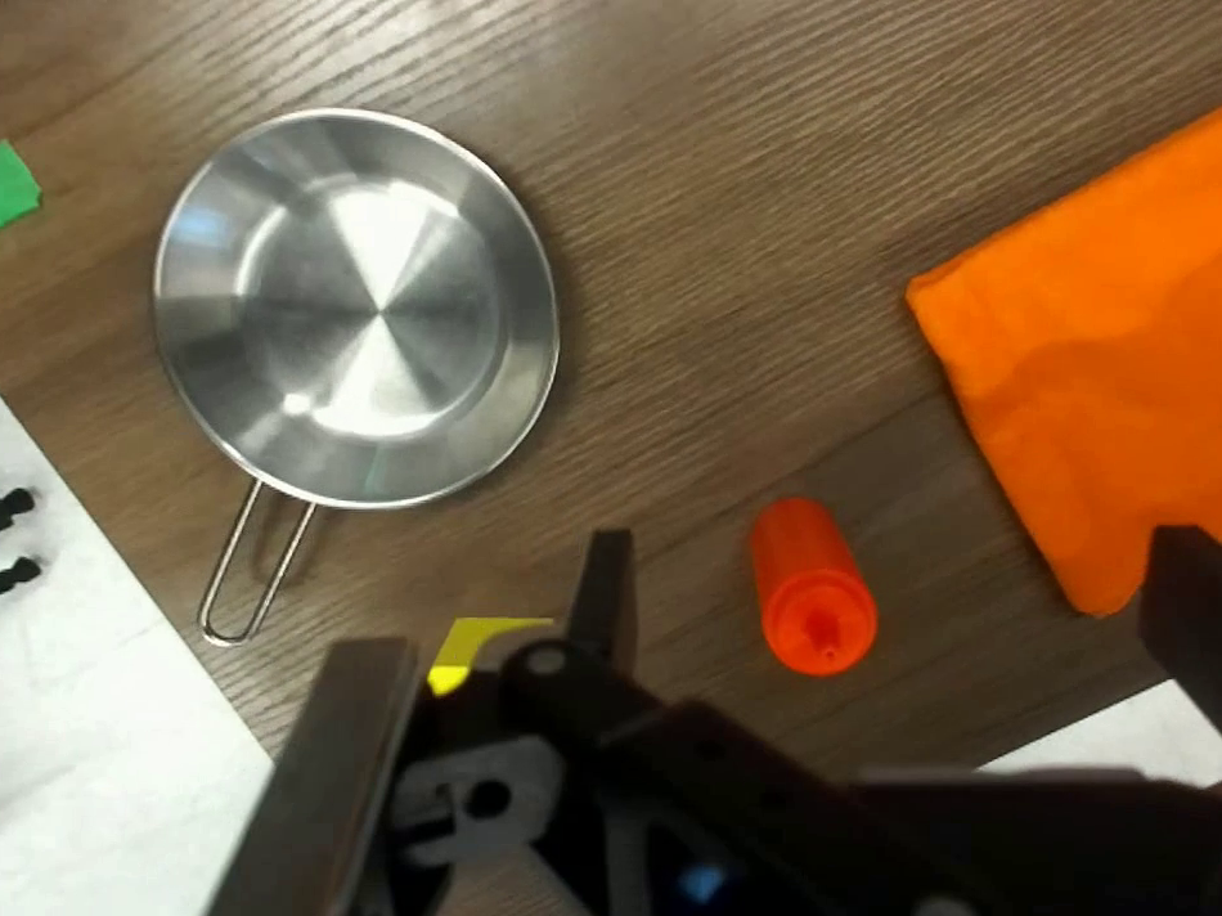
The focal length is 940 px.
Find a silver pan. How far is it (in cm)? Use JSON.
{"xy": [358, 310], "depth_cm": 34.4}
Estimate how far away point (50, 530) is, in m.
1.057
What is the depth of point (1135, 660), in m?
0.399
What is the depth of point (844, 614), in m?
0.287
